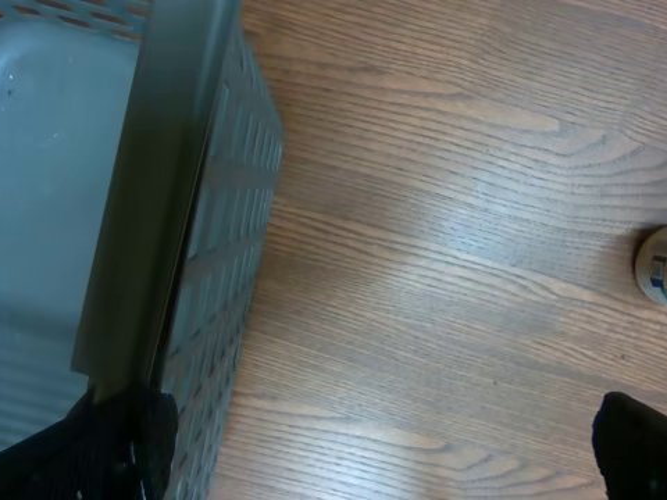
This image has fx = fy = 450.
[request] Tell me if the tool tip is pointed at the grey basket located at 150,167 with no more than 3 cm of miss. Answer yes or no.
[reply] no
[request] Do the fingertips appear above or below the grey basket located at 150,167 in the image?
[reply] below
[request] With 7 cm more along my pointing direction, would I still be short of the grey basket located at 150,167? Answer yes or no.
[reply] no
